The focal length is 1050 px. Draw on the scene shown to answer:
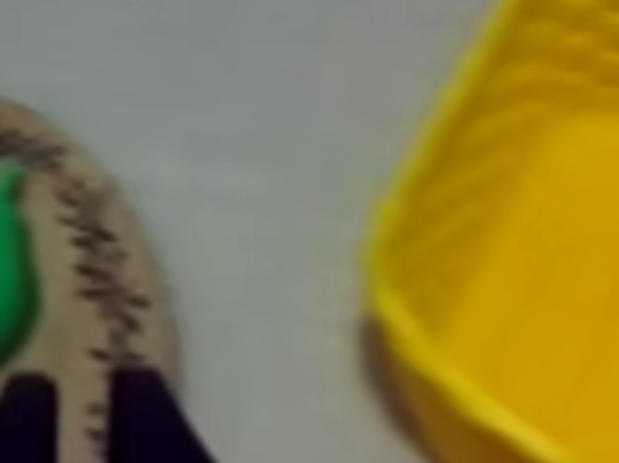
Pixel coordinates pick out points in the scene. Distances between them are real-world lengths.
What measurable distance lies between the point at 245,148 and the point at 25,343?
13.0 centimetres

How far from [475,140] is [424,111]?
8.1 cm

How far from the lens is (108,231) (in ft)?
1.382

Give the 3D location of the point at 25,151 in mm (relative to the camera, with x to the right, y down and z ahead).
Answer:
(-124, -35, 442)

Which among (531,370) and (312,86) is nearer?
(531,370)

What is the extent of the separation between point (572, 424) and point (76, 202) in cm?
22.3

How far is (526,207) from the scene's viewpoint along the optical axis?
1.442ft

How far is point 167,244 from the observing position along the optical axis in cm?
43.6

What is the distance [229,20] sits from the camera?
495 mm

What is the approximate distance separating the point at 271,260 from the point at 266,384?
0.178ft

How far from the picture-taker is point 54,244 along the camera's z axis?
42.3cm

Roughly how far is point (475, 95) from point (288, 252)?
0.368ft

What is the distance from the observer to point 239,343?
16.34 inches

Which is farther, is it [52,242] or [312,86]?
[312,86]

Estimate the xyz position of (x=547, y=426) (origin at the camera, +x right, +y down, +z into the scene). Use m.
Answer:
(0.094, 0.076, 0.395)

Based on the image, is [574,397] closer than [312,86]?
Yes

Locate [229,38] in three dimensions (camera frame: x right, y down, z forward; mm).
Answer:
(-38, -92, 490)

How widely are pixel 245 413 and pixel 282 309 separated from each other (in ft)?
0.153

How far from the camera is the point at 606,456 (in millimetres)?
389

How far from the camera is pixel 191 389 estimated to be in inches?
15.98

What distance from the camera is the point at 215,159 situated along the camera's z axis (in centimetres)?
45.6
